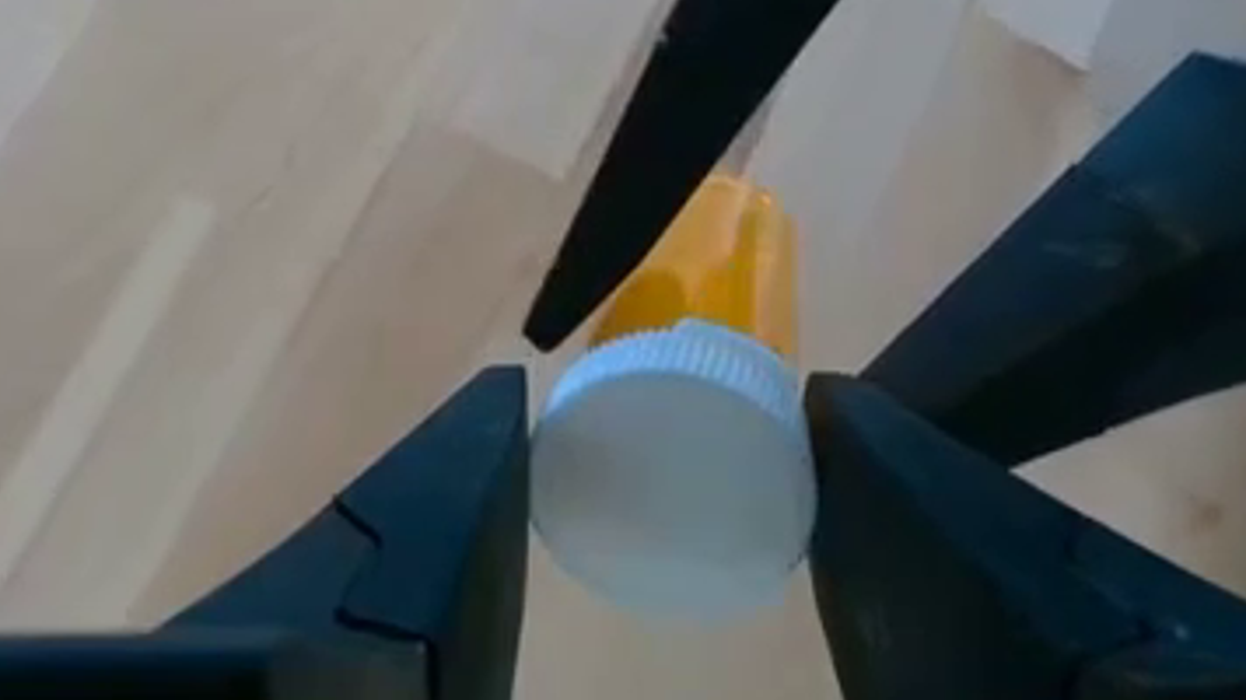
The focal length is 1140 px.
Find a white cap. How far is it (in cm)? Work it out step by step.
Location: (673, 477)
Edges: (673, 327), (673, 614)
Size in pixels = 614 - 327 = 287 px
Real size ~ 2.7 cm
Depth = focal length * real size / size in pixels = 1140 * 2.7 / 287 = 10.7 cm
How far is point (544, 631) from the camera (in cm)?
31.8
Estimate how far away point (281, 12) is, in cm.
34.5
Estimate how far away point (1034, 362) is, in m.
0.120
